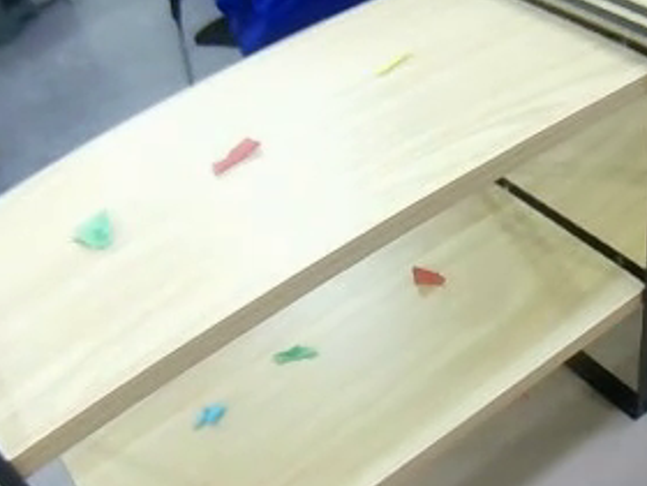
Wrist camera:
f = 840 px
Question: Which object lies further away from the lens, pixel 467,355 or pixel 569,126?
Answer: Pixel 467,355

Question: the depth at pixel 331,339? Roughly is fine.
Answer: Roughly 59 centimetres

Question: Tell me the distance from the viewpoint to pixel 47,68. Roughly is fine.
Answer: Roughly 339 centimetres

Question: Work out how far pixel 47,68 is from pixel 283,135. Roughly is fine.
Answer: Roughly 322 centimetres

